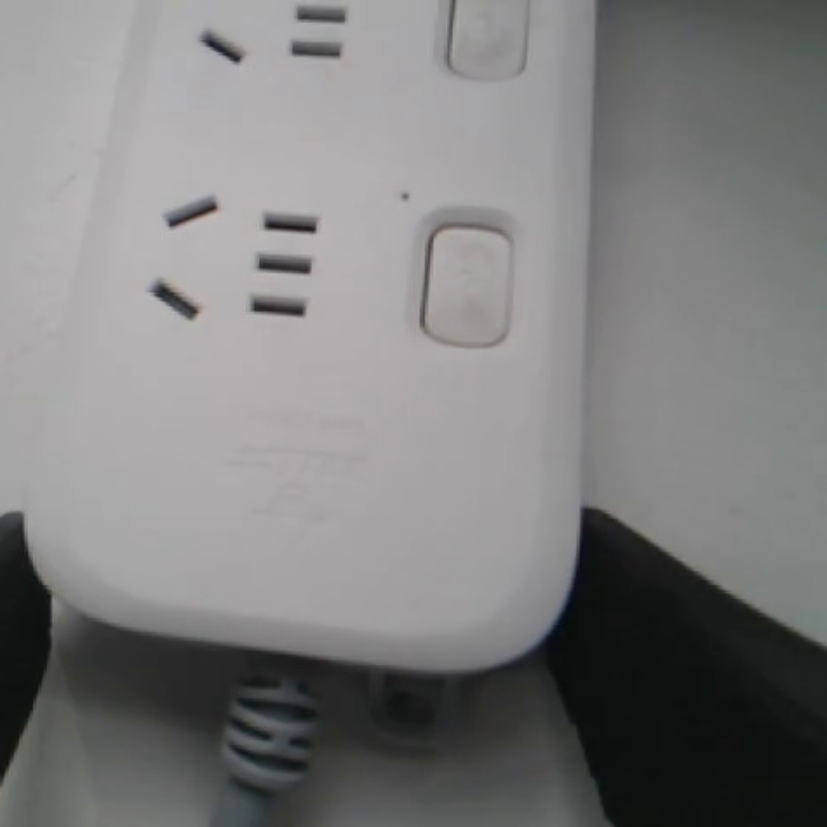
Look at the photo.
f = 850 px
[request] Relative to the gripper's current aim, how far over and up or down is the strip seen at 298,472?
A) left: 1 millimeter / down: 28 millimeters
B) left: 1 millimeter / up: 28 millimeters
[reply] B) left: 1 millimeter / up: 28 millimeters
